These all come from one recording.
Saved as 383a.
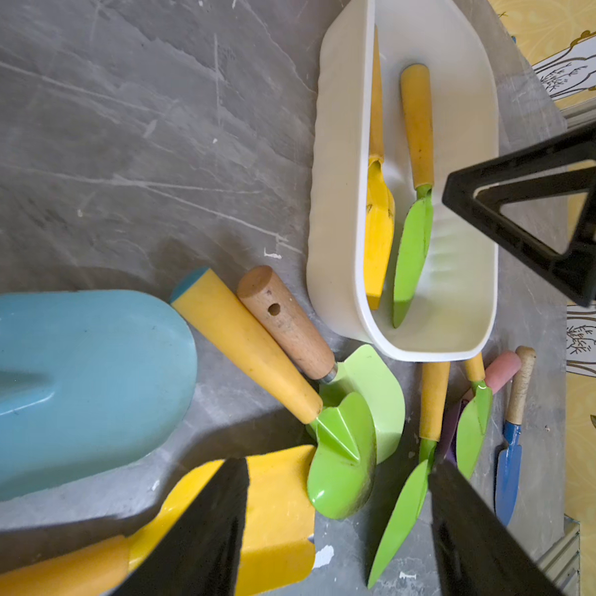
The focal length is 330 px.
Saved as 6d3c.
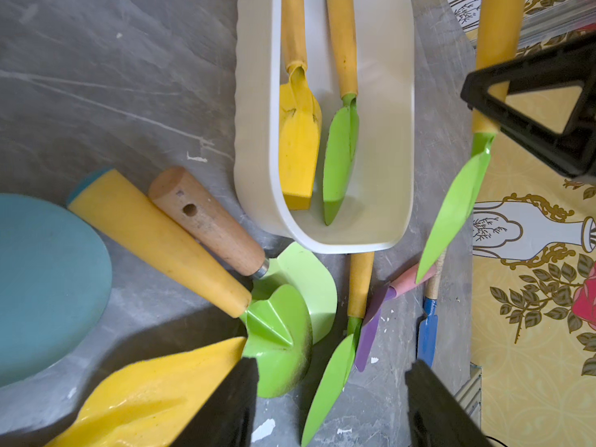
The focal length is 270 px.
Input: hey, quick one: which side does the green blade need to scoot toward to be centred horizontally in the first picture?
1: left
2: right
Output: 1
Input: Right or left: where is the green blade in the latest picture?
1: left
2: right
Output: 2
